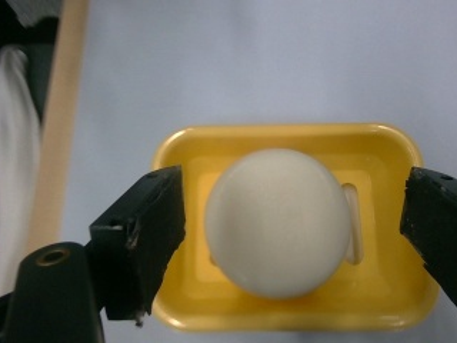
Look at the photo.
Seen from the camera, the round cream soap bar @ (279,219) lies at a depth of 12.8 cm.
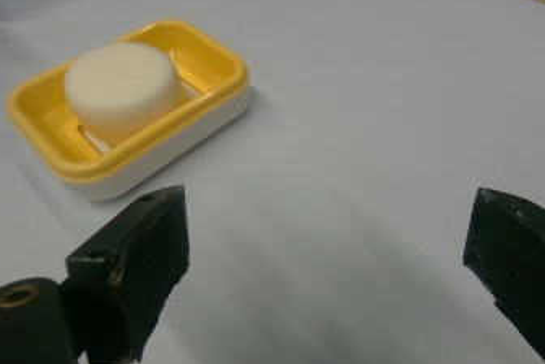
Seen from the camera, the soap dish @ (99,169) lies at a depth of 18.2 cm.
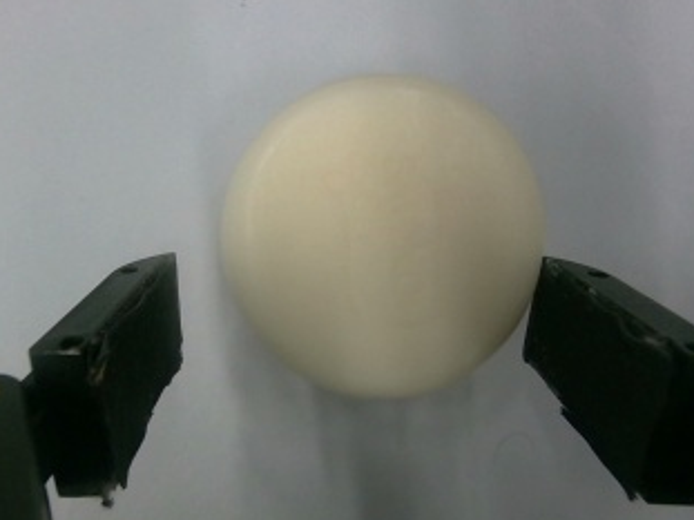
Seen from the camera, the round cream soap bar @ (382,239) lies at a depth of 9.1 cm.
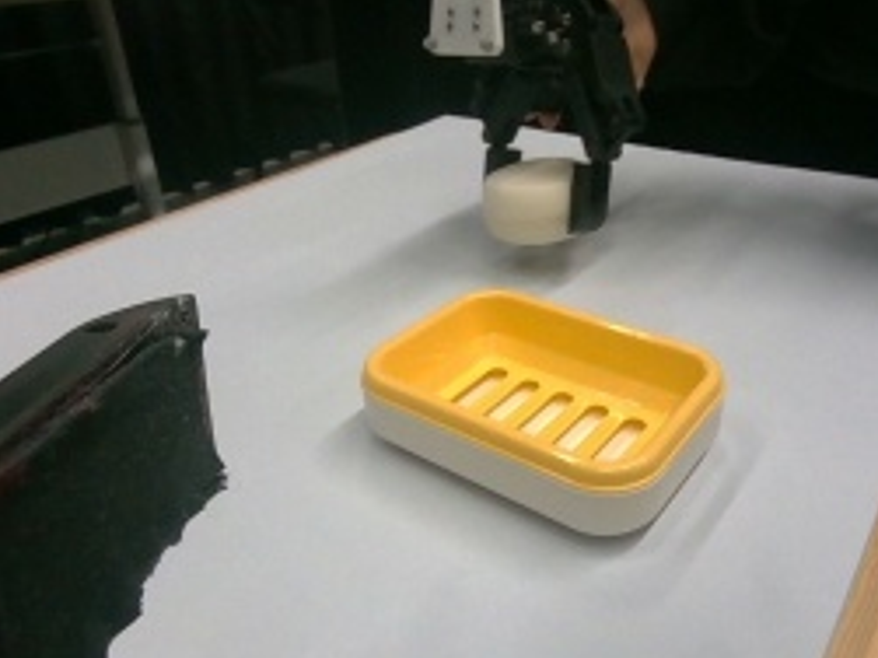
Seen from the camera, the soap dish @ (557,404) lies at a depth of 33.1 cm.
